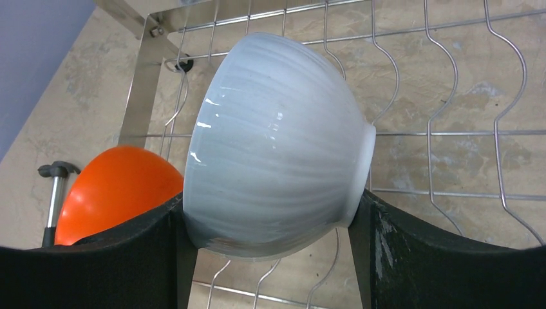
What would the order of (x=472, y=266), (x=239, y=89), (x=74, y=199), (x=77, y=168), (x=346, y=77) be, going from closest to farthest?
(x=472, y=266) → (x=239, y=89) → (x=74, y=199) → (x=346, y=77) → (x=77, y=168)

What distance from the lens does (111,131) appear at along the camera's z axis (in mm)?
367

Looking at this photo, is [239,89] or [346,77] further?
[346,77]

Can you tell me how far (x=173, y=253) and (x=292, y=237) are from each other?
44 millimetres

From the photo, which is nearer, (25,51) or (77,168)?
(77,168)

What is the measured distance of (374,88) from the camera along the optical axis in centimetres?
25.9

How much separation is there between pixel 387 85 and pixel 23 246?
49.2cm

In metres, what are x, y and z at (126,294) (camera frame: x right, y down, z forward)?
(-0.038, 0.034, 0.069)

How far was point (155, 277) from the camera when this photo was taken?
85 mm

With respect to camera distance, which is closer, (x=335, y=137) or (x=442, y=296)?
(x=442, y=296)

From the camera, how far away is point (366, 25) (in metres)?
0.28

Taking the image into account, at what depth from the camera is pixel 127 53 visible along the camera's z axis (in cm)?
39.4

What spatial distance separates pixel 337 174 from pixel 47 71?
0.57 meters

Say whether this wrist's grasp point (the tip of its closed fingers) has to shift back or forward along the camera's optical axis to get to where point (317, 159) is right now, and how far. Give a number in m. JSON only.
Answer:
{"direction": "back", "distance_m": 0.048}

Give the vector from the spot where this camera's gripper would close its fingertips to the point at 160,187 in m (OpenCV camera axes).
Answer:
(-0.075, 0.003, 0.033)

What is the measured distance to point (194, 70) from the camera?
341mm

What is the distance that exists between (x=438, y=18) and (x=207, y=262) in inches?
12.46

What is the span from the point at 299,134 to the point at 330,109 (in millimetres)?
18

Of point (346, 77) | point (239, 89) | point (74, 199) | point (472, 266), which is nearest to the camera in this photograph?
point (472, 266)

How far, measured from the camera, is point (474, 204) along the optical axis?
20.9 cm

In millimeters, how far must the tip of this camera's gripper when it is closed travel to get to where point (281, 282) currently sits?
132

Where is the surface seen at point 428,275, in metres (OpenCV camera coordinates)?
(0.036, 0.028, 0.067)

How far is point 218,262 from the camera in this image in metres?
0.27

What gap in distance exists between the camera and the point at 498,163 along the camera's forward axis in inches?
8.23

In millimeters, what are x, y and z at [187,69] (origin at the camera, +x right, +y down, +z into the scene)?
(-111, -110, 343)

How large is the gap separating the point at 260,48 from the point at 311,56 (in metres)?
0.02

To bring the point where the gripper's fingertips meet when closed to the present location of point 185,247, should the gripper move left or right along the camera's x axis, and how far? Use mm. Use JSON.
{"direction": "left", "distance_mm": 36}
